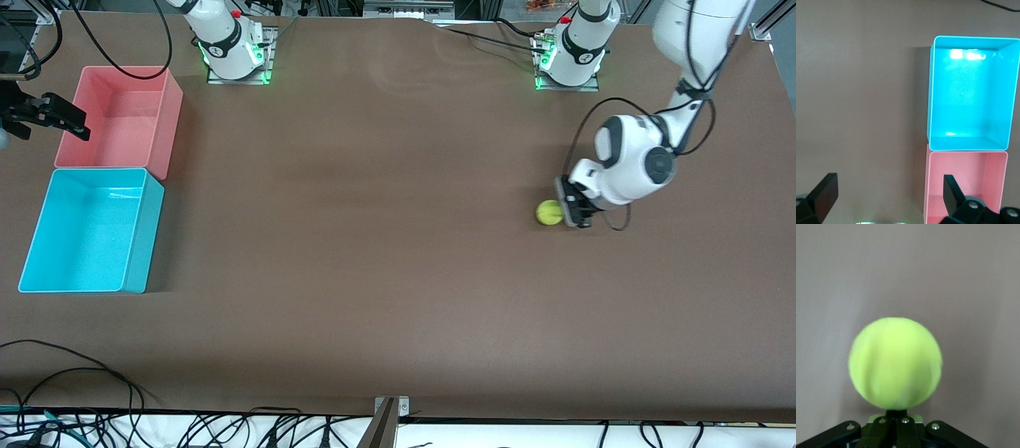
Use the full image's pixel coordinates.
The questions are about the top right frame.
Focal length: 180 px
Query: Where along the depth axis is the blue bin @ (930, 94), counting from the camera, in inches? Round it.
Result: 21 in
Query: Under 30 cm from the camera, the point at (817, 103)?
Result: no
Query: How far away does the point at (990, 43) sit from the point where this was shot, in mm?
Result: 528 mm
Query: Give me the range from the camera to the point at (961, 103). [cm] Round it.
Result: 62 cm
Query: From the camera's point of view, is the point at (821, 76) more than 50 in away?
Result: no
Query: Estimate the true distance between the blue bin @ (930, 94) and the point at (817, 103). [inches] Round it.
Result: 14 in
